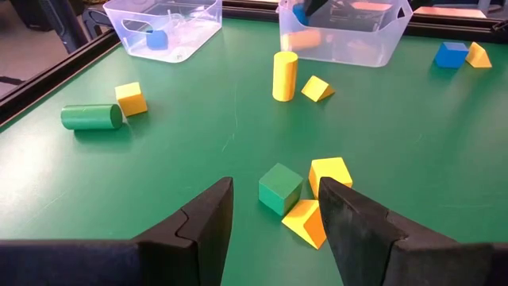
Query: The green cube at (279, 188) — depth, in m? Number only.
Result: 0.225
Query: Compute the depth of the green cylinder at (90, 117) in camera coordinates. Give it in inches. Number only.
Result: 12.3
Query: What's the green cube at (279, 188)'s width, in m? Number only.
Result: 0.039
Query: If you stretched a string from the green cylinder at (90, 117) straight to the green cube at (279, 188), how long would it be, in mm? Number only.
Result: 249
